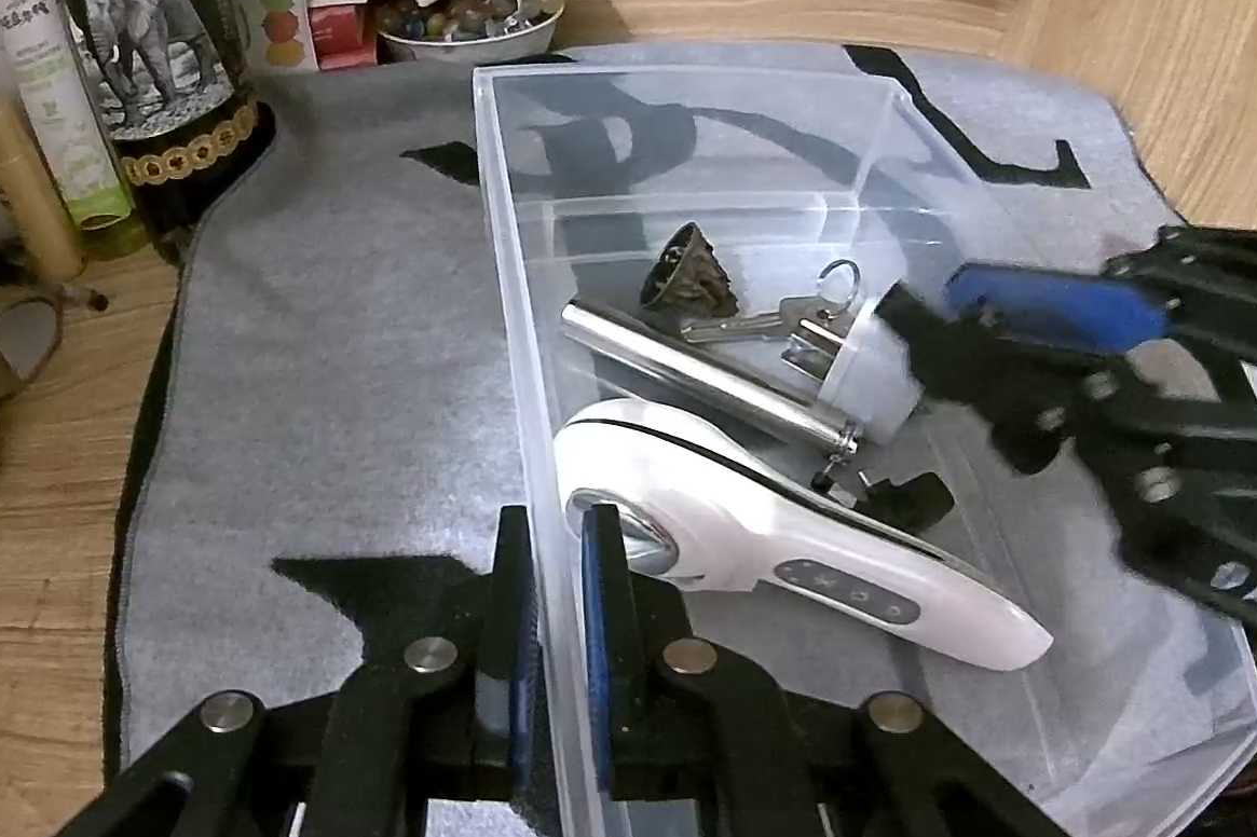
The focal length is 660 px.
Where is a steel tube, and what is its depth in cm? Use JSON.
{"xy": [694, 365], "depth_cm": 20.2}
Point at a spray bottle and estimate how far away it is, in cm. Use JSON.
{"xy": [46, 63], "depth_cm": 19.7}
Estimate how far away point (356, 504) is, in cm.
18.8
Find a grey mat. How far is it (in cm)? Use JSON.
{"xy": [338, 354], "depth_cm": 22.5}
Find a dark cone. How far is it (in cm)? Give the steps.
Pixel: (694, 273)
Edges: (642, 306), (719, 264)
Span in the image = sqrt((719 - 642)^2 + (306 - 264)^2) = 88 px
True span ≈ 3.0 cm
Distance from the camera = focal length * true span / span in the image = 660 * 3.0 / 88 = 22.5 cm
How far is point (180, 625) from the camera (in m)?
0.16
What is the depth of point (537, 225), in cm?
24.7
